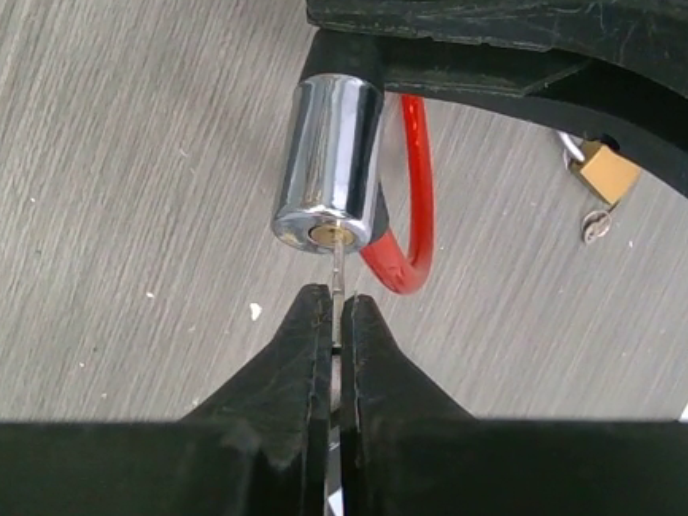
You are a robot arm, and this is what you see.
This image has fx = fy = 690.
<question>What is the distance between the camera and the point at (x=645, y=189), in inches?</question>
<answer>about 21.0 inches</answer>
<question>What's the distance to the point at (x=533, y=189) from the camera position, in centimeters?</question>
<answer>about 47.3 centimeters</answer>
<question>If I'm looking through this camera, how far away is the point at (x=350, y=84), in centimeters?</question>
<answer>about 17.1 centimeters</answer>
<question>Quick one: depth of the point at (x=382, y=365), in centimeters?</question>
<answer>about 9.9 centimeters</answer>
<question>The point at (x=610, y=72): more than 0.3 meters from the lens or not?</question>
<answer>no</answer>
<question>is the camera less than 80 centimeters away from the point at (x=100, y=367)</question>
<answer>yes</answer>
